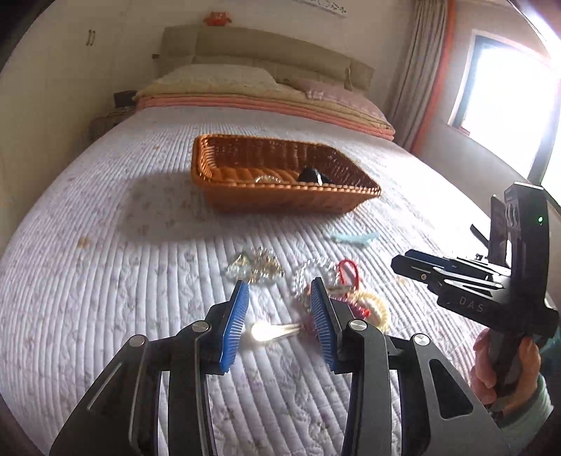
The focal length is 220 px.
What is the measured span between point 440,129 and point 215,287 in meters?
2.249

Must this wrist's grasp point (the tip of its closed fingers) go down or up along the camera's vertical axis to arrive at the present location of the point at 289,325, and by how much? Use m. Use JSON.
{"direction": "down", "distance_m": 0.051}

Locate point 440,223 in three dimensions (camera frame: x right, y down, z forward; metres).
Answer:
(0.414, -0.022, 0.447)

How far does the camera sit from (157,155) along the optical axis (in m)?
0.390

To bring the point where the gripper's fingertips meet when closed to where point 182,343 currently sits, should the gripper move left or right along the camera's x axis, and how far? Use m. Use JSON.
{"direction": "left", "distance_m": 0.033}

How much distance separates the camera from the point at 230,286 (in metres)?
0.203

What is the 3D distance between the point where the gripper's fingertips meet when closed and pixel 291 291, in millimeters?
90

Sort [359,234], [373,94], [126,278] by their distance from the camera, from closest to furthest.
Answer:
[126,278] < [359,234] < [373,94]

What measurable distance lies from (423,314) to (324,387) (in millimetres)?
166

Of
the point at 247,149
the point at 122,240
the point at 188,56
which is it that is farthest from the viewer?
the point at 188,56

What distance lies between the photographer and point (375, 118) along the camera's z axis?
1.311 metres

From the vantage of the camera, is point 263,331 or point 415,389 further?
point 263,331

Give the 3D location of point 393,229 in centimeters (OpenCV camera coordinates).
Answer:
(20.6, -0.5, 35.7)

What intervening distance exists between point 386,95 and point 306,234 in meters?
2.482

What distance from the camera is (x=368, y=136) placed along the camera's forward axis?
1255 mm

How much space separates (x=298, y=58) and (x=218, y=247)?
183.9cm

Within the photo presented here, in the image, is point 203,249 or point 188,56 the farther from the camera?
point 188,56

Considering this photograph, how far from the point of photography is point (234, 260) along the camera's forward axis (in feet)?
0.754

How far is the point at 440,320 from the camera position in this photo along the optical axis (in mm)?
213

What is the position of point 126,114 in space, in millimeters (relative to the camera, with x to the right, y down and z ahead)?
(-1122, -853, 1100)

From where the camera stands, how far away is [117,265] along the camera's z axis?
7.14 inches

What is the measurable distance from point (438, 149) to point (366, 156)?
1469 mm

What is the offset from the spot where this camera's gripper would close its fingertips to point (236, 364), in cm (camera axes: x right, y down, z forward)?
(-3.4, 7.1, 1.5)

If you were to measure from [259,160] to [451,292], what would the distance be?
369mm

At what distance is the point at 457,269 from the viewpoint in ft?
0.535

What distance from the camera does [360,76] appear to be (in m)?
1.558

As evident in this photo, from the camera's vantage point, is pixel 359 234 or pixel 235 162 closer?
pixel 359 234
